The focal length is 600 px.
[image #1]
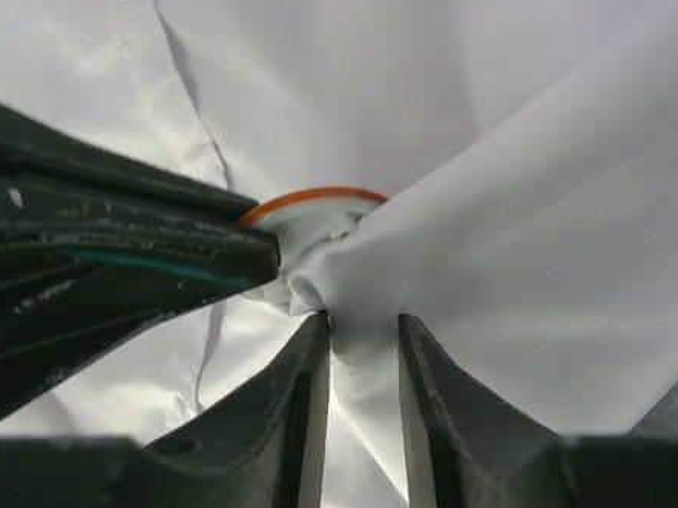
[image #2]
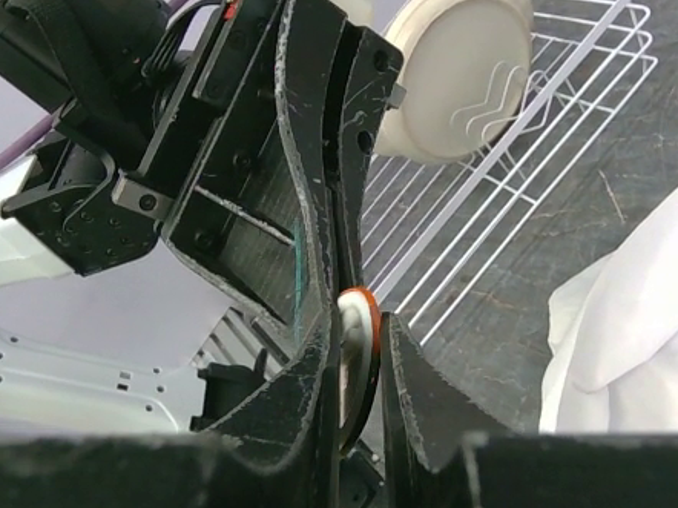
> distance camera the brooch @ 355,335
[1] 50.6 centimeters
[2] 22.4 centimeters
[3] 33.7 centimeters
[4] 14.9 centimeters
[4]
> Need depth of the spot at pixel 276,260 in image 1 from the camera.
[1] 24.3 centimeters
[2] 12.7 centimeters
[2]
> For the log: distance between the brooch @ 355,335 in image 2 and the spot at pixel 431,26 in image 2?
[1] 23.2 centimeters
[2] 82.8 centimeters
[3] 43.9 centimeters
[3]
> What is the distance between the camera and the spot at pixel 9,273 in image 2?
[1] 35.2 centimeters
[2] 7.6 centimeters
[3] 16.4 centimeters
[1]
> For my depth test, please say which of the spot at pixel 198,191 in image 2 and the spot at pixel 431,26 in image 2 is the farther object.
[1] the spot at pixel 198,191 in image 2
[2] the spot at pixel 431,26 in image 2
[2]
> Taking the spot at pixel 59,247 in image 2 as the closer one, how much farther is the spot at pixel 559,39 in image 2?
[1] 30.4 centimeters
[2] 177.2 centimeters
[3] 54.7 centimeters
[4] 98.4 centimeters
[1]
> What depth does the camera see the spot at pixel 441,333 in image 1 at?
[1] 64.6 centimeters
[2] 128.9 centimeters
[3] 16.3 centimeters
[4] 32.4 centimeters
[3]
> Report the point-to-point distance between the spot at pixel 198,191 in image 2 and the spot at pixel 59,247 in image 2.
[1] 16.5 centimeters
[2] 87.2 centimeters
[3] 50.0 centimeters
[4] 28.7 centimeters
[1]
